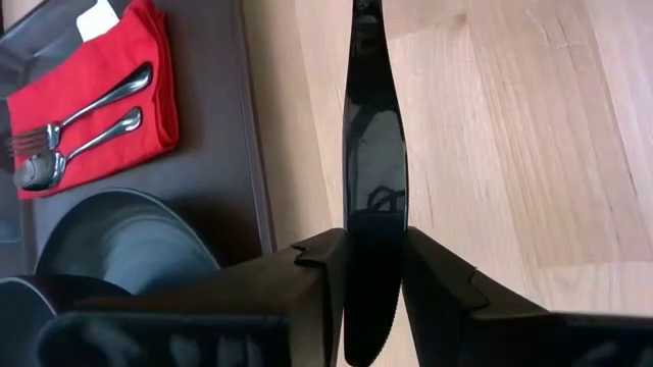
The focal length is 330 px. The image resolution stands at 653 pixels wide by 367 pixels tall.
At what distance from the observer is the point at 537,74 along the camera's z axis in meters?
0.15

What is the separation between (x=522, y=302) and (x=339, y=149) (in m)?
0.14

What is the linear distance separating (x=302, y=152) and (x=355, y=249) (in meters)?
0.12

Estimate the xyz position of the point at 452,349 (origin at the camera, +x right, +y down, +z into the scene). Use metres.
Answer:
(0.025, 0.033, 0.066)

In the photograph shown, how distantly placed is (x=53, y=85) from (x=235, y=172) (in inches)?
9.17

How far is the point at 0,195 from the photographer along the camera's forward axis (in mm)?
349

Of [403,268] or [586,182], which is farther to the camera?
[586,182]

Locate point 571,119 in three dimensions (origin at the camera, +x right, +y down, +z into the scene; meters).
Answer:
(0.108, -0.030, 0.146)

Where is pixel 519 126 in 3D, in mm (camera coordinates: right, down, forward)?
(90, -28, 155)

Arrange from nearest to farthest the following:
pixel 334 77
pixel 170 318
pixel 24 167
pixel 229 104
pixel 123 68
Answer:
pixel 170 318
pixel 334 77
pixel 229 104
pixel 123 68
pixel 24 167

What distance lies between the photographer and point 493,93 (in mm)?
160

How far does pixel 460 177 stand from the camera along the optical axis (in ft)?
0.54

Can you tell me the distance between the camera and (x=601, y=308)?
0.459 ft

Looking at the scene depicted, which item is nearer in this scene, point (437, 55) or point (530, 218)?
point (530, 218)

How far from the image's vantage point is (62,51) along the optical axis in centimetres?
31.8

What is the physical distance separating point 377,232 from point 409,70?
11.6cm

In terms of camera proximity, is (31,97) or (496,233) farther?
(31,97)

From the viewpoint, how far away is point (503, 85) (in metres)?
0.16

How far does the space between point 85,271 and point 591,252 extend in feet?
1.12

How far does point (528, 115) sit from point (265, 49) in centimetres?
16.3

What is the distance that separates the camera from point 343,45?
0.643 ft

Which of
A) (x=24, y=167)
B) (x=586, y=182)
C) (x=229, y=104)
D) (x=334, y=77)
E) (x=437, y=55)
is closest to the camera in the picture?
(x=586, y=182)

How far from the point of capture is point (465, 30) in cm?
16.6
